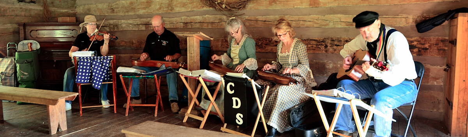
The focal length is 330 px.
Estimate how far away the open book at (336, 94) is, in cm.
251.6
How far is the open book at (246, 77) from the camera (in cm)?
335.2
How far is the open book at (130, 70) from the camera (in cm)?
427.7
